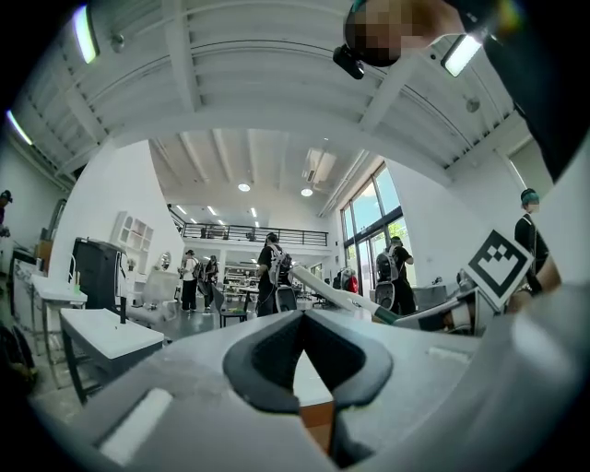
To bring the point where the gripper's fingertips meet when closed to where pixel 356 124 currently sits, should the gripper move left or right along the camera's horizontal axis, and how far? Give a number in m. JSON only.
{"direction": "right", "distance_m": 0.646}

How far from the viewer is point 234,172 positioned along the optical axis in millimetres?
5900

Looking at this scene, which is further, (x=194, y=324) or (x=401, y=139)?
(x=194, y=324)

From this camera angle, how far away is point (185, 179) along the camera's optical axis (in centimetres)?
563.2

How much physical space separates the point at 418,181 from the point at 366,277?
3309 mm

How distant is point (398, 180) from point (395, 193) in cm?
53.9

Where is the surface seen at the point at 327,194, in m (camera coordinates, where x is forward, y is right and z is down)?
(6.707, 1.449, -2.328)

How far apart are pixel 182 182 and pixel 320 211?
7.474m

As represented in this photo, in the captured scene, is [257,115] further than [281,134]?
No

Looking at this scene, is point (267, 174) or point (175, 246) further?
point (267, 174)

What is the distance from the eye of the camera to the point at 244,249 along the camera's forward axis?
242.67 inches

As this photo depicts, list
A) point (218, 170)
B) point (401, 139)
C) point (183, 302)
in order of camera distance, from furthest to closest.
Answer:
point (218, 170)
point (183, 302)
point (401, 139)

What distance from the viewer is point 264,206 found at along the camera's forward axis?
6821 mm

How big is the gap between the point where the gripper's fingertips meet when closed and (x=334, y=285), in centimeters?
533.1

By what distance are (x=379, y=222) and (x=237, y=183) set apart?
6649 millimetres

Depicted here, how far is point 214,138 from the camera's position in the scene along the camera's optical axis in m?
4.131

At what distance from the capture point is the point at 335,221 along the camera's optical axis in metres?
6.455

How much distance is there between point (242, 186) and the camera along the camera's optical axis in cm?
546.2

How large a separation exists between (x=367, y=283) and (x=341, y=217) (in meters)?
3.243

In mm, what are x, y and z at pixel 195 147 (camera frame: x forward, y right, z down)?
(4271, -4209, -3820)

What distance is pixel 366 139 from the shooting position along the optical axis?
1259 mm

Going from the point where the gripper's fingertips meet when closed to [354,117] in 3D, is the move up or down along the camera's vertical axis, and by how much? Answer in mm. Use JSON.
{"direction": "up", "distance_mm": 1459}

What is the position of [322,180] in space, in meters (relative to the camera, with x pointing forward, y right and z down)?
(5.380, 0.953, -2.464)

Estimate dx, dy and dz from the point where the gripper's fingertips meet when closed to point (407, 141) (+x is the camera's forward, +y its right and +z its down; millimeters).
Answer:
(1241, 1447, -1387)

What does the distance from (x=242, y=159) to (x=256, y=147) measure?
3.216 ft

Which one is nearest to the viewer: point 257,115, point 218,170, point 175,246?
point 257,115

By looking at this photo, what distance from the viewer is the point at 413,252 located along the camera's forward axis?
2479mm
